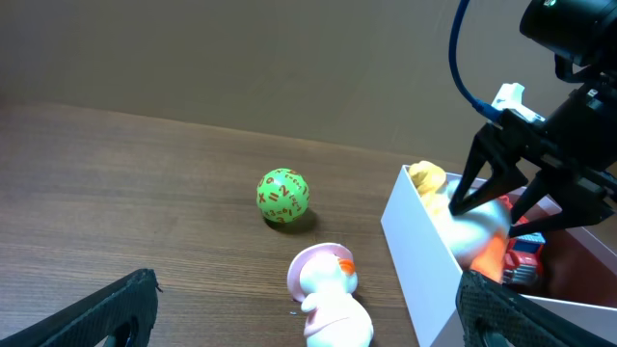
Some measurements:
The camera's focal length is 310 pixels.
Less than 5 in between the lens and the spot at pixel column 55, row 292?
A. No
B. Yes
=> A
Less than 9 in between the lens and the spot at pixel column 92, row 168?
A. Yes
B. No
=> B
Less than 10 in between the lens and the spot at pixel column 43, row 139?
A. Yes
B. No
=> B
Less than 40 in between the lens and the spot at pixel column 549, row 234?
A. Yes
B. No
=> A
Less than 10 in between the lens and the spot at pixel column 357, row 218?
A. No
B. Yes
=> A
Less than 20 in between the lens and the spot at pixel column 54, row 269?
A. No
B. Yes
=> B
